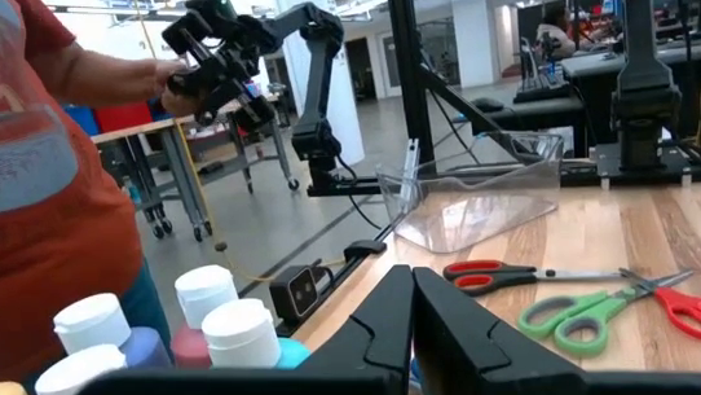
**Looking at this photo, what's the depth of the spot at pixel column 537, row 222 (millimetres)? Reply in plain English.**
The spot at pixel column 537, row 222 has a depth from the camera of 599 millimetres.

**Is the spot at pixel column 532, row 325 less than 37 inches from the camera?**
yes

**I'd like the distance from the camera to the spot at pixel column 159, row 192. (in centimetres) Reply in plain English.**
Looking through the camera, the spot at pixel column 159, row 192 is about 323.9 centimetres away.

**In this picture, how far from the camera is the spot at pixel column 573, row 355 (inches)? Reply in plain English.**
The estimated depth of the spot at pixel column 573, row 355 from the camera is 13.1 inches.

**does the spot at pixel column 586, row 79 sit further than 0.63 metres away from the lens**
yes

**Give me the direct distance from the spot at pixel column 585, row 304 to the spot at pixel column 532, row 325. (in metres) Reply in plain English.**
The 3D distance between the spot at pixel column 585, row 304 and the spot at pixel column 532, row 325 comes to 0.056 metres.

